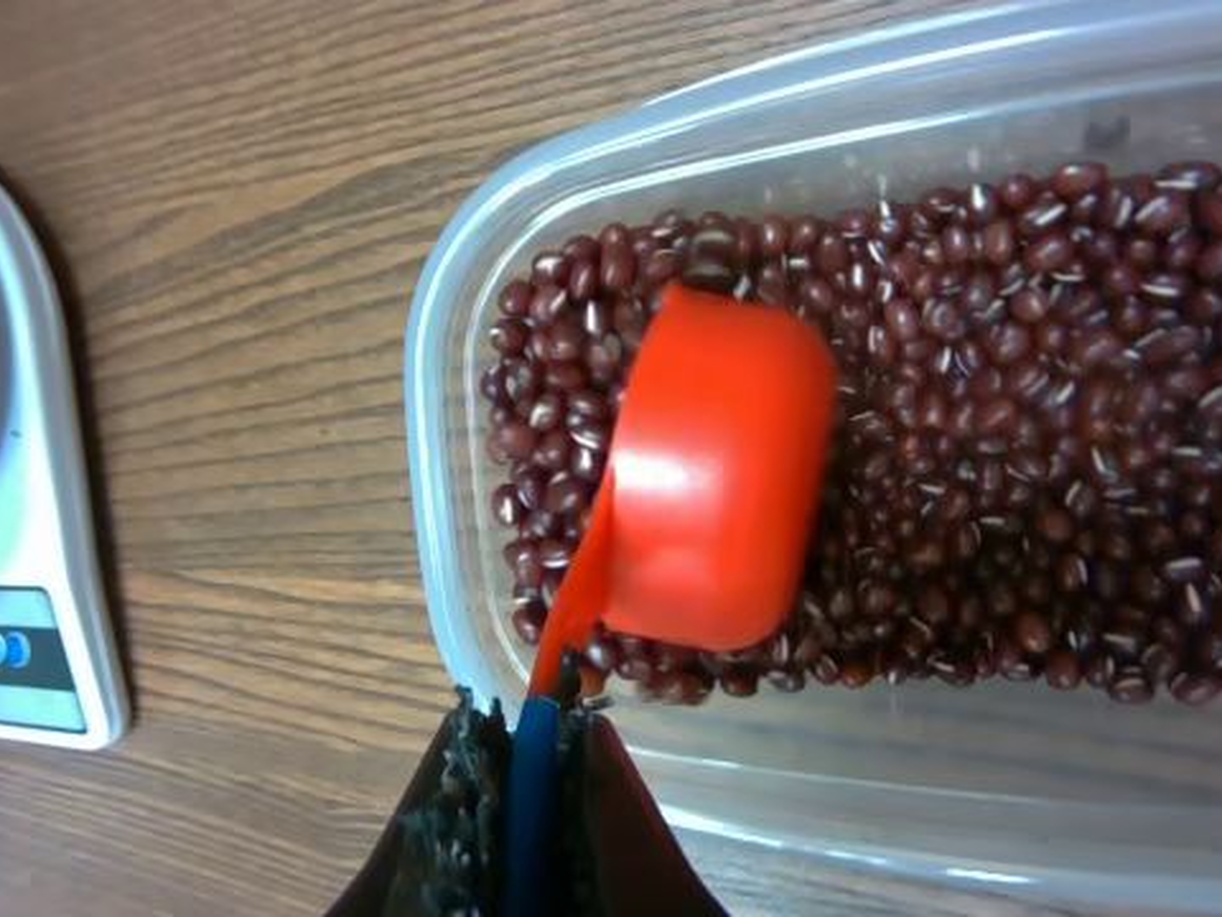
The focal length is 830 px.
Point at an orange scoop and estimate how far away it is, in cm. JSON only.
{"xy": [688, 561], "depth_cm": 12.8}
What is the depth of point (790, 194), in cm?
14.5
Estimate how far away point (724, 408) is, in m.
0.126
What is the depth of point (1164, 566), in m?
0.140
